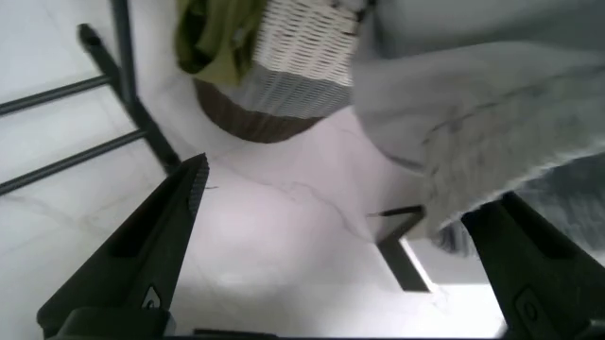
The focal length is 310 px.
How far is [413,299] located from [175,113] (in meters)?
0.780

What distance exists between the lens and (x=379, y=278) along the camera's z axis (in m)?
0.803

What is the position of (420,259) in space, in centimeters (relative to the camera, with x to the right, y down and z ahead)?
(28.5, 21.0, 72.6)

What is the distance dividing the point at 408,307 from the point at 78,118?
2.956 feet

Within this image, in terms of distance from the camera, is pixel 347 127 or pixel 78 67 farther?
pixel 347 127

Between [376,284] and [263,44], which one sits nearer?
[263,44]

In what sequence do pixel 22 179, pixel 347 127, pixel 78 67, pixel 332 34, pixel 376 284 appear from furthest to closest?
pixel 347 127 → pixel 376 284 → pixel 78 67 → pixel 22 179 → pixel 332 34

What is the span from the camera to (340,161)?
0.865 metres

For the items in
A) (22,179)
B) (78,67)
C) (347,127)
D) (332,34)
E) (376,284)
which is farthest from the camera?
(347,127)

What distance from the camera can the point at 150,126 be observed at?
25.60 inches

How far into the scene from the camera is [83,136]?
61.5 centimetres

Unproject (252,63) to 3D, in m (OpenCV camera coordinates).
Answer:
(-0.074, -0.166, 0.469)

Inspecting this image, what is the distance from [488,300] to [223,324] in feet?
2.639

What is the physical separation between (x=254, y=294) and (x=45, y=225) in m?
0.414

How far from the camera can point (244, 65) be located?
41.9cm

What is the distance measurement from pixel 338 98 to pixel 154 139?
39.7cm

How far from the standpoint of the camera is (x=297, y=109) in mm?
610

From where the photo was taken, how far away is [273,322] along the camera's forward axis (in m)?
0.655

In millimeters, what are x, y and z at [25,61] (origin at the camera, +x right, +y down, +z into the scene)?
(-560, -223, 615)

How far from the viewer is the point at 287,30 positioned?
1.327ft

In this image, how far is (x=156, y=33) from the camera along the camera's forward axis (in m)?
0.760

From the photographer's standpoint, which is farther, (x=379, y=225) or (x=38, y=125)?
(x=379, y=225)

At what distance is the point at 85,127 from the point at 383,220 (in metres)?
0.754
